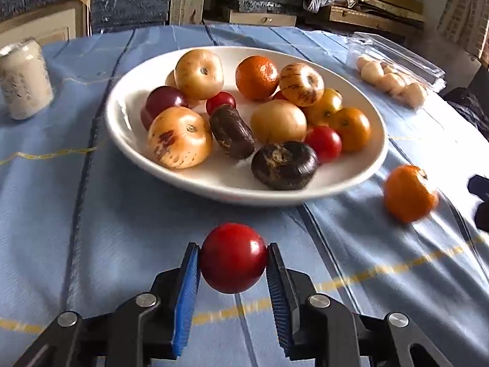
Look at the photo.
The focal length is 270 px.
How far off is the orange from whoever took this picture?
Seen from the camera, the orange lies at a depth of 16cm.
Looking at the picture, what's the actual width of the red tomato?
The estimated width of the red tomato is 3cm.
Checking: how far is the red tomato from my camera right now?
The picture puts the red tomato at a depth of 11cm.
